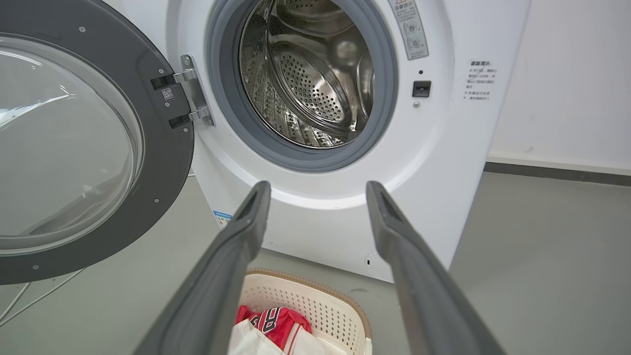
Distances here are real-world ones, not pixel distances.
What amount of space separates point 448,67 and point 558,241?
2.277 feet

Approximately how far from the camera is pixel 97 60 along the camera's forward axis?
351 millimetres

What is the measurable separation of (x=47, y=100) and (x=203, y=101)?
23.3 cm

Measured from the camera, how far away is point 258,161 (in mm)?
540

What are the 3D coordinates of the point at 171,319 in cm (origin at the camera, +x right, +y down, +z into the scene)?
(-3.4, 3.5, 5.7)

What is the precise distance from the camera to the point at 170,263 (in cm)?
74.8

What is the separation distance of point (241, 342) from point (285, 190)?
1.006 ft

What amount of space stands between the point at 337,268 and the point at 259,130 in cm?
41.1

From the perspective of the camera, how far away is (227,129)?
20.54 inches

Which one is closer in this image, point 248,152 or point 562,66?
point 248,152

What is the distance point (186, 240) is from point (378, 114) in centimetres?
76.4

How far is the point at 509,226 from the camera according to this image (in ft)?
2.32

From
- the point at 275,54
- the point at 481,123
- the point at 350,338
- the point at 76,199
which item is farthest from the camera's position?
the point at 275,54

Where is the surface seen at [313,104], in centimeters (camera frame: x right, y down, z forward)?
(0.2, -23.7, 81.8)

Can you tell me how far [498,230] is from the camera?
0.70 metres

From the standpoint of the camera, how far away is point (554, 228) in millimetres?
677

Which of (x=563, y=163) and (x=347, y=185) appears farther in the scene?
(x=563, y=163)

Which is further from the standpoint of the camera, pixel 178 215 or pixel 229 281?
pixel 178 215

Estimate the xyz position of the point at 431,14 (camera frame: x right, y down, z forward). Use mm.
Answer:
(140, -189, 280)

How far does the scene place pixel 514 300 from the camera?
537mm

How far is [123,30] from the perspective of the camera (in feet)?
1.19

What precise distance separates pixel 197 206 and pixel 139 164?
57.9 cm

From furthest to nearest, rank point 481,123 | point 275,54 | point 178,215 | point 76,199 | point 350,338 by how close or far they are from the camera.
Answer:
1. point 178,215
2. point 275,54
3. point 350,338
4. point 76,199
5. point 481,123
